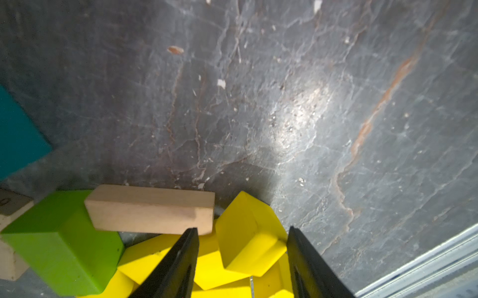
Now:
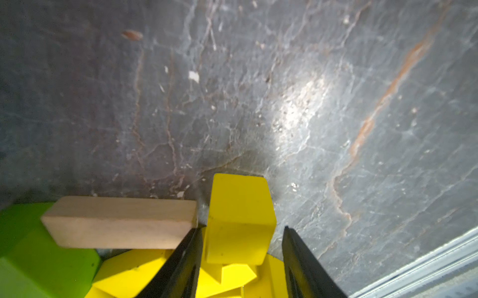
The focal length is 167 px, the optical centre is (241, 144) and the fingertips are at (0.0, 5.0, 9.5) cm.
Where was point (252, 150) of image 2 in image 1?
[266, 147]
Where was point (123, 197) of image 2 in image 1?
[151, 187]
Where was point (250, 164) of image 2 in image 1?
[264, 159]
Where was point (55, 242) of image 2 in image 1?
[92, 223]
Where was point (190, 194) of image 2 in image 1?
[209, 186]
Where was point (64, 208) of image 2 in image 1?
[103, 194]
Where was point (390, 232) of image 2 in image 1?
[390, 228]
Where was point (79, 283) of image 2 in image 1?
[107, 265]
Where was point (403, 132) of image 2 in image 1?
[398, 134]
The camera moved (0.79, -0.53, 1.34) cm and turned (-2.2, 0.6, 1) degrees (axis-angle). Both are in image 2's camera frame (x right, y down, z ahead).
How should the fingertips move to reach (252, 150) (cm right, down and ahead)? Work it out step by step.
Same point in image 1: (266, 147)
Lens distortion: small
Corrected for the turn = (266, 147) rotated by (2.2, -0.6, -1) degrees = (264, 140)
Disparity in x = 264 - 252 = 12 px
Pixels from centre = 264 - 241 = 23 px
Depth = (focal length * move right - pixels from centre * move ahead) / disparity = (167 * 0.79 - 23 * 1.34) / 12 = (131.93 - 30.82) / 12 = 101.11 / 12 = 8.4 cm
Right of the camera = (x - centre x) * depth / focal length = (252 - 241) * 8.4 / 167 = 0.6 cm
Down from the camera = (y - centre y) * depth / focal length = (150 - 144) * 8.4 / 167 = 0.3 cm
From the fingertips = (right, down, depth) - fingertips = (0.6, 0.3, 8.4) - (0.0, 5.0, 9.5) = (0.6, -4.7, -1.1) cm
If I closed now, would that point be between the fingertips? no
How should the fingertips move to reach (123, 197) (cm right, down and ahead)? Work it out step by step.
Same point in image 1: (151, 187)
Lens distortion: small
Corrected for the turn = (151, 187) rotated by (2.2, -0.6, -1) degrees = (150, 182)
Disparity in x = 150 - 123 = 27 px
Pixels from centre = 150 - 241 = -91 px
Depth = (focal length * move right - pixels from centre * move ahead) / disparity = (167 * 0.79 - (-91) * 1.34) / 27 = (131.93 - (-121.94)) / 27 = 253.87 / 27 = 9.4 cm
Right of the camera ≈ -6.7 cm
Down from the camera ≈ 2.8 cm
From the fingertips = (right, down, depth) - fingertips = (-6.7, 2.8, 9.4) - (0.0, 5.0, 9.5) = (-6.7, -2.2, -0.1) cm
If I closed now, would that point be between the fingertips? no
